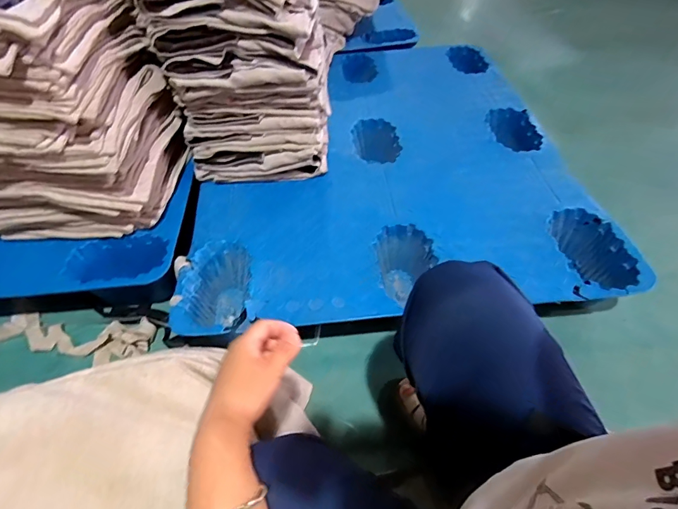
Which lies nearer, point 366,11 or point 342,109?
point 342,109

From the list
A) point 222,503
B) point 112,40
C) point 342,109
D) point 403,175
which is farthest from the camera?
point 342,109

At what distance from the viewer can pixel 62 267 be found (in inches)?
36.20

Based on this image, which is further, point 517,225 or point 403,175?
point 403,175

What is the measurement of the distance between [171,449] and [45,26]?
0.711 metres

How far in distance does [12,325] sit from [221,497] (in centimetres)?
93.5

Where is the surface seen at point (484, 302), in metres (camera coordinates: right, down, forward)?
(0.171, 0.056, 0.471)

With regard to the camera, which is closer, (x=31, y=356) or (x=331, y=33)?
(x=31, y=356)

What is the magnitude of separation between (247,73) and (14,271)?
68.9 cm

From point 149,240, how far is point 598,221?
105.8cm

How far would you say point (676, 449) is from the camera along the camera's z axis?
0.826ft

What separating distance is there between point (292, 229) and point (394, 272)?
28.3 cm

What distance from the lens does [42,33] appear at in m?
0.662

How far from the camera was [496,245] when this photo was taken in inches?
34.51

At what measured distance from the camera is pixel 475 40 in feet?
7.276

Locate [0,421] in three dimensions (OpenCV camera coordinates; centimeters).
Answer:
(-47.8, 23.5, 56.4)

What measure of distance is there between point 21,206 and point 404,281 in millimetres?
887

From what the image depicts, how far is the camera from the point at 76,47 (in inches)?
28.36

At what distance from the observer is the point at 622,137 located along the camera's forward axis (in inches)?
62.61

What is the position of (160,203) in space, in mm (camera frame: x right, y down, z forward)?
(-431, -123, 966)

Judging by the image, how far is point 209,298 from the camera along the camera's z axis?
36.65 inches

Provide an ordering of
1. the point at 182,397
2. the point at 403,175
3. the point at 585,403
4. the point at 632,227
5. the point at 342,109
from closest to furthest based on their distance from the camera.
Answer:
the point at 585,403
the point at 182,397
the point at 403,175
the point at 342,109
the point at 632,227

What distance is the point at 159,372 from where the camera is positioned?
0.665 metres
